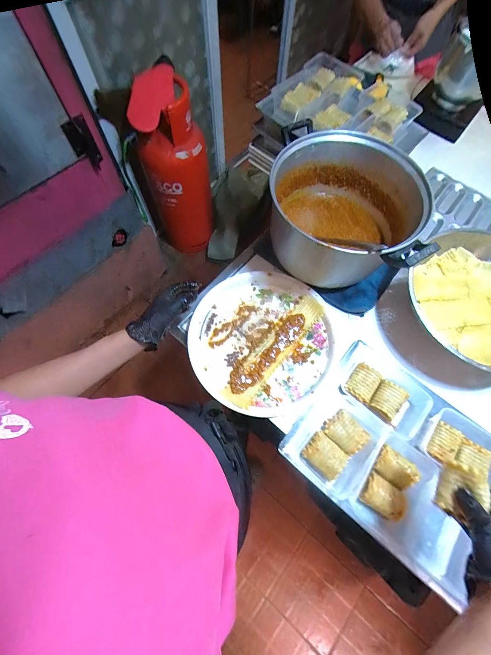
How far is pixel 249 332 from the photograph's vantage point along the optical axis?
66.2cm

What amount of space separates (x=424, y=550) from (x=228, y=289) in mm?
676

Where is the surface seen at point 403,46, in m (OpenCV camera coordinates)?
(0.593, -1.054, 1.006)

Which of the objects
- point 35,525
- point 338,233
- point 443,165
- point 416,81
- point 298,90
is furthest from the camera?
point 416,81

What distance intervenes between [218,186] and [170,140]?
28.26 inches

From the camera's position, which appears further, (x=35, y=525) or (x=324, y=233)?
(x=324, y=233)

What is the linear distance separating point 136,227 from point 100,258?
255 mm

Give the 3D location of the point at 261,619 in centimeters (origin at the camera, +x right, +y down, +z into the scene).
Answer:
(6.8, 122.1, 112.3)

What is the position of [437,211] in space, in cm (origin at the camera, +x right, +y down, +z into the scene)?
(61.4, -37.0, 85.7)

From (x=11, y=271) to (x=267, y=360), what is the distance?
1.104m

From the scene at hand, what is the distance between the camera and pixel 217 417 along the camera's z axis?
18.67 inches

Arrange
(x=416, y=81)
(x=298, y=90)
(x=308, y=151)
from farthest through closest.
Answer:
(x=416, y=81)
(x=298, y=90)
(x=308, y=151)

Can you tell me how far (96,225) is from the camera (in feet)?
3.972

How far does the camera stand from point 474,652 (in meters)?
0.271

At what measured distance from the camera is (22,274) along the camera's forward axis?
41.86 inches

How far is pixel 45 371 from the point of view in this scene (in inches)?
16.29

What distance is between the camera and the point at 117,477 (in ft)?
0.758

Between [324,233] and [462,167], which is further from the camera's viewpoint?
[462,167]

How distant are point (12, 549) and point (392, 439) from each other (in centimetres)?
63.7

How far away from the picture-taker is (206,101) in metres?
1.372

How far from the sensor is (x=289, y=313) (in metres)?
0.681

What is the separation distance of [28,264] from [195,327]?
906mm

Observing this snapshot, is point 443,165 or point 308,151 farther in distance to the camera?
point 443,165
